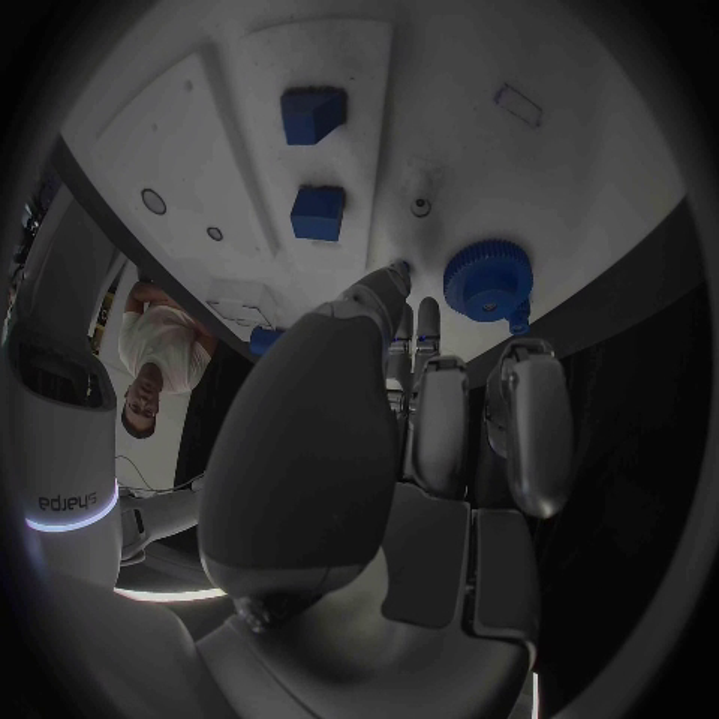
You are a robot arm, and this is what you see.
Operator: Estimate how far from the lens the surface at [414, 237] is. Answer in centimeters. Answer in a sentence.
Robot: In this image, the depth of the surface at [414, 237] is roughly 11.1 centimeters.
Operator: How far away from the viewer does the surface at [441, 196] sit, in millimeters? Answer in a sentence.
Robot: From the viewpoint of this photo, the surface at [441, 196] is 84 millimeters away.
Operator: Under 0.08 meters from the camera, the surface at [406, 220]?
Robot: no
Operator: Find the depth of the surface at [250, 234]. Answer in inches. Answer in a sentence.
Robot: From the viewpoint of this photo, the surface at [250, 234] is 4.3 inches away.
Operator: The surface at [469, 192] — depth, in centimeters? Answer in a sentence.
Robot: The camera is separated from the surface at [469, 192] by 7.8 centimeters.
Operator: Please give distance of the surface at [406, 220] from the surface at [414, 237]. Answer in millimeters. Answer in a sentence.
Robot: The surface at [406, 220] and the surface at [414, 237] sit about 12 millimeters from each other.
